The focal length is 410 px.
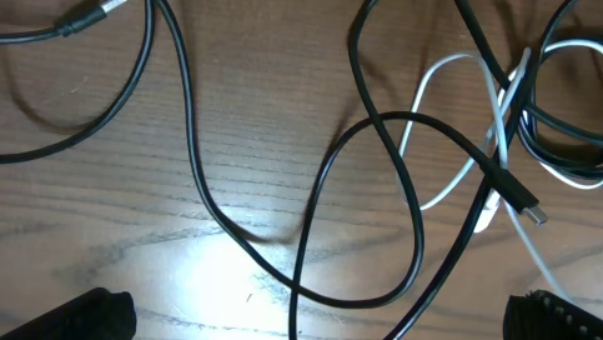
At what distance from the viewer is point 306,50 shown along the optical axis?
0.741 ft

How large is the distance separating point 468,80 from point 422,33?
43 mm

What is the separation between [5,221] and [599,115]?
376 millimetres

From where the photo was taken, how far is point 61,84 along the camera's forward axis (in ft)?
0.698

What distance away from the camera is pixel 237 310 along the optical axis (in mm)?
268

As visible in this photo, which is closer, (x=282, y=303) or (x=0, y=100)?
(x=0, y=100)

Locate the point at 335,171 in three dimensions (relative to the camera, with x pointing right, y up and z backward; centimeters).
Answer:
(2.1, -0.1, -25.0)

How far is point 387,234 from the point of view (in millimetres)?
268

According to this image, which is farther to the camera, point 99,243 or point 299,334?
point 299,334

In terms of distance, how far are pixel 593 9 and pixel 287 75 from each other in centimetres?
19.8

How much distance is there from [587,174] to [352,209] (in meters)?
0.162

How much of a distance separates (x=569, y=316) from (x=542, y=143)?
0.224 metres

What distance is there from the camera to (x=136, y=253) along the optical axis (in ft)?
0.806

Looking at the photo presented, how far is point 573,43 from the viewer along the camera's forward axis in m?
0.240

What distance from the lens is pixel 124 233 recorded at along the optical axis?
24.1 cm

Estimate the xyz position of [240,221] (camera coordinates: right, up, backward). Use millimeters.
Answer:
(-37, -32, -250)

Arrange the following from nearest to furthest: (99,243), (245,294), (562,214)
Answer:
1. (99,243)
2. (245,294)
3. (562,214)

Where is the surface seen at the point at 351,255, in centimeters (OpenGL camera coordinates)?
(3.3, -5.7, -26.9)

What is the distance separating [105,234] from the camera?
23.9 cm

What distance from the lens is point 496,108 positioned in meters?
0.247

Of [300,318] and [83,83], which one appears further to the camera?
[300,318]

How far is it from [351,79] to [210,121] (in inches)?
3.30

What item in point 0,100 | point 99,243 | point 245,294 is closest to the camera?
point 0,100
